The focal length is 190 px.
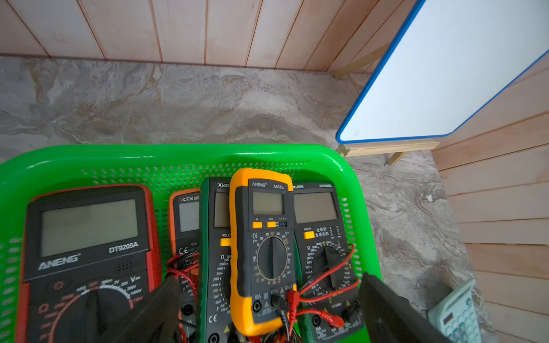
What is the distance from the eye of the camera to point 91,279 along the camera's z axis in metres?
0.149

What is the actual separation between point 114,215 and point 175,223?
6.1cm

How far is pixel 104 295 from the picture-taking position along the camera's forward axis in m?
0.149

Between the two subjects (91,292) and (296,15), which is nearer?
(91,292)

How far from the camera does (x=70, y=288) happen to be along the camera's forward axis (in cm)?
14.3

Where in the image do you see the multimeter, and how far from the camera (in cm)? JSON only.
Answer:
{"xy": [262, 252], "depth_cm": 17.7}

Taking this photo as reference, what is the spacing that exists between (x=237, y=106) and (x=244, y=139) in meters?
0.058

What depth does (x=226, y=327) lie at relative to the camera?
0.594 feet

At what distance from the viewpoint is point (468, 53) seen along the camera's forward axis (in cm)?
22.3

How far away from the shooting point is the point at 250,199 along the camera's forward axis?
181mm

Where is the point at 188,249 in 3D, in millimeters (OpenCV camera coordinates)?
(-91, 77, 214)

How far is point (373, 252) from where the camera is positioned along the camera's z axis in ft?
0.796

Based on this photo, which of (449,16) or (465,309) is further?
(465,309)

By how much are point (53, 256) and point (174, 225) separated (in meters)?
0.093

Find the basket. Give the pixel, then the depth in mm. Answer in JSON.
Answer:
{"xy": [177, 157], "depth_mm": 190}

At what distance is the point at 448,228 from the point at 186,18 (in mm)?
660

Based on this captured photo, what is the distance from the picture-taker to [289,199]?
0.210m

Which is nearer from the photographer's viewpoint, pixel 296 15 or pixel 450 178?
pixel 296 15

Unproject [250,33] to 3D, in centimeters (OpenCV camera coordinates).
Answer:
(-3.1, -21.5, 31.1)
